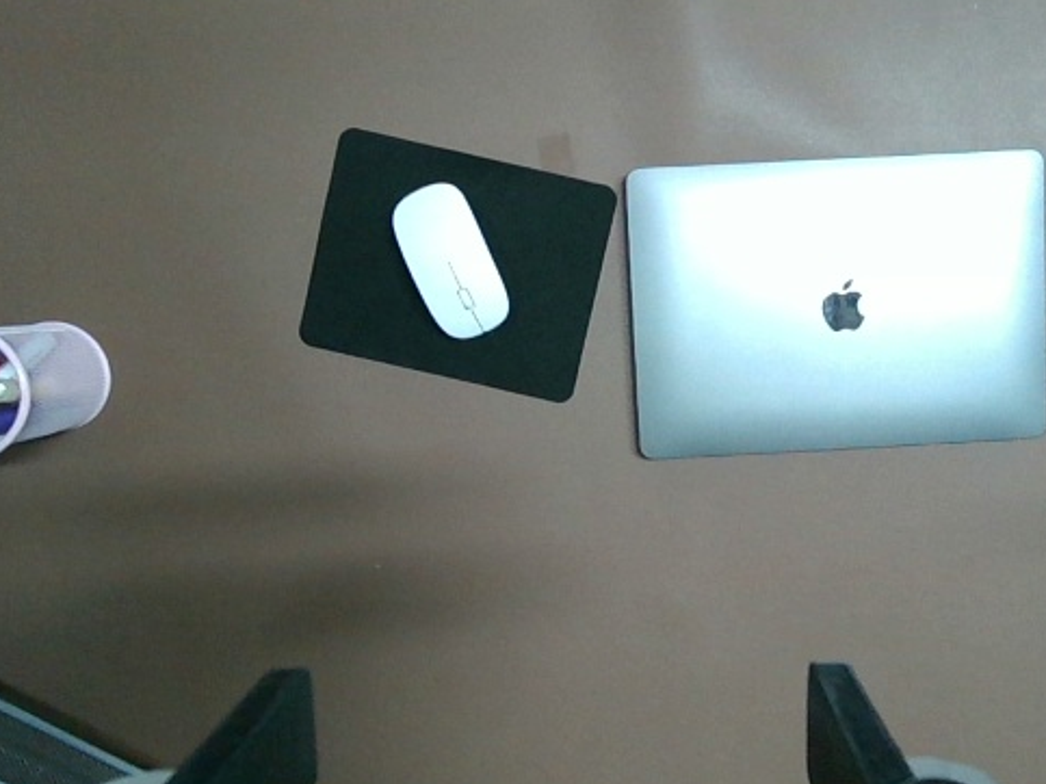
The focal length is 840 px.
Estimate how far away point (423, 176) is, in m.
0.61
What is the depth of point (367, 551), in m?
0.63
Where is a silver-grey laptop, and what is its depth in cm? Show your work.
Location: (824, 304)
Opposite edges: (634, 314), (1045, 294)
Span in the image = √((1045 − 634)² + (314 − 294)²) = 411 px
Actual span ≈ 30.2 cm
Distance = focal length × actual span ÷ span in the image = 840 × 30.2 ÷ 411 = 61.7 cm
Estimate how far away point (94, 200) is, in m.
0.61
